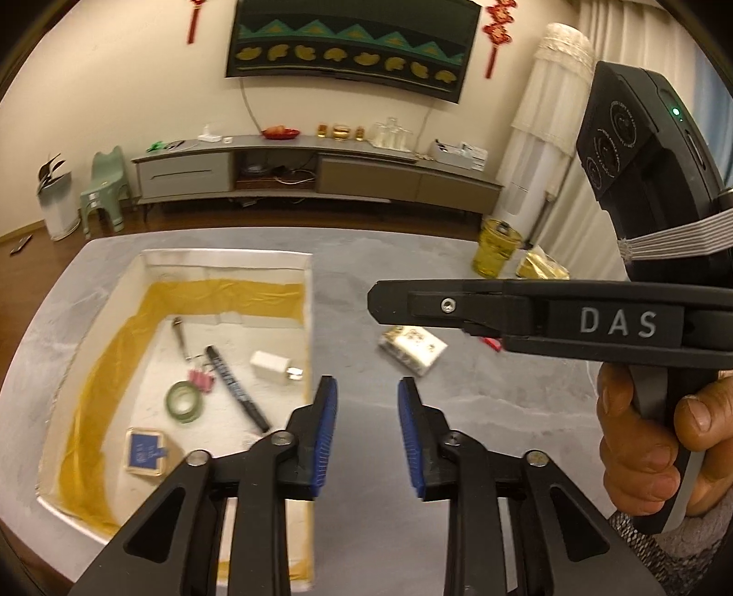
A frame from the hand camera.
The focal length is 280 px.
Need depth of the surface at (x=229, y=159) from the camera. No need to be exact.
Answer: 126 cm
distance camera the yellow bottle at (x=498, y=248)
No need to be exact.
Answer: 53 cm
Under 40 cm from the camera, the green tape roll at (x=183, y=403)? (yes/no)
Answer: Yes
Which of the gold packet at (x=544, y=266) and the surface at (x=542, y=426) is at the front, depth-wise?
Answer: The surface at (x=542, y=426)
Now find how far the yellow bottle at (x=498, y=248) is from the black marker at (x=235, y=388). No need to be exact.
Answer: 52 cm
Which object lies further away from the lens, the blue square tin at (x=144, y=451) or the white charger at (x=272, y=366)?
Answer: The white charger
